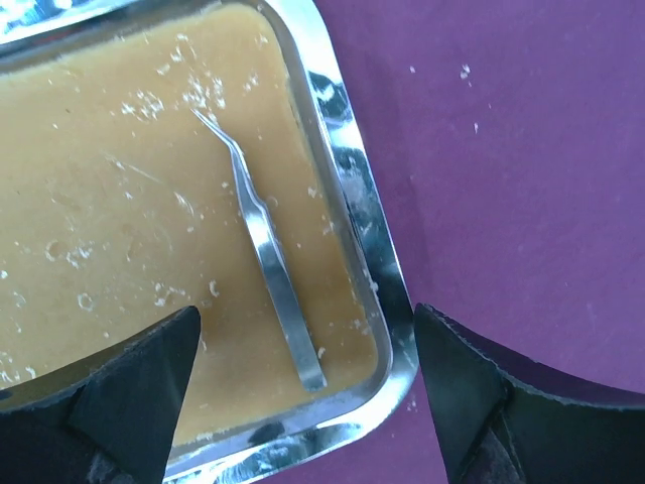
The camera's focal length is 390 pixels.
Tell me the distance from the camera to the steel tray located at (355, 207). Answer in m.
=> 0.148
Tell me the distance from the camera to pixel (388, 24). Answer in m.
=> 0.144
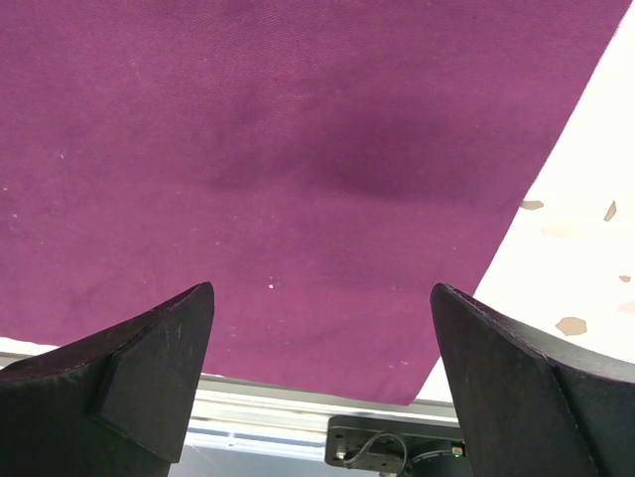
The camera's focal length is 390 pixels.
Tell me the distance from the camera to the speckled table located at (575, 248). Answer in m.
=> 0.194
Tell me the distance from the camera to pixel (282, 22). Answer in m.
=> 0.143
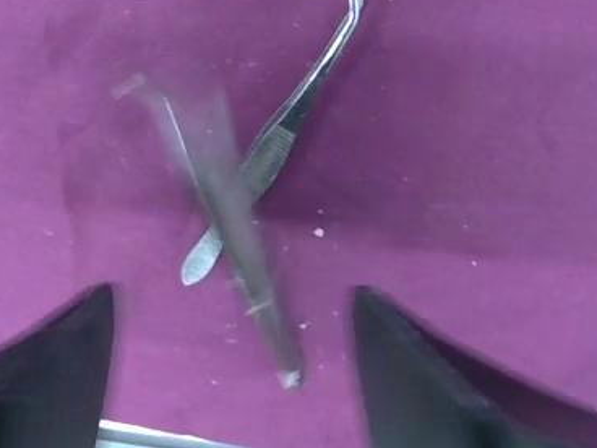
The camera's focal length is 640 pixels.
Tell me the distance from the camera to pixel (91, 241). Answer in m.
=> 0.179
Tell me the distance from the camera to pixel (432, 65). Answer in m.
=> 0.140
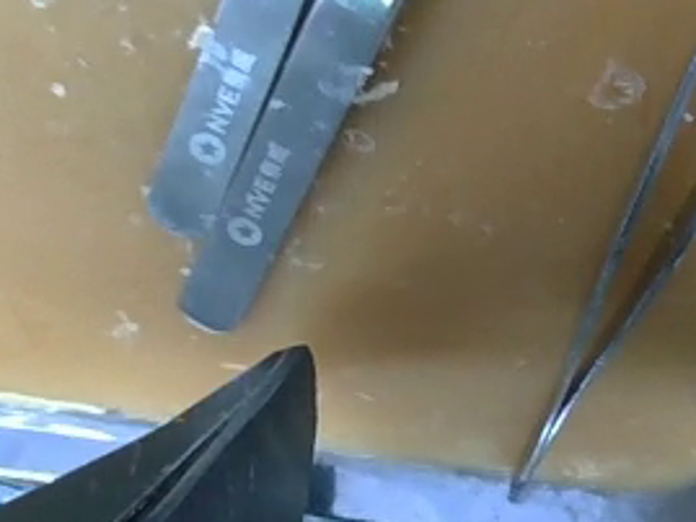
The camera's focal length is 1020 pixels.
Tell me the distance from the camera to pixel (348, 177). Answer in m.
=> 0.141
Tell me the distance from the camera to pixel (177, 407). Answer in m.
=> 0.171
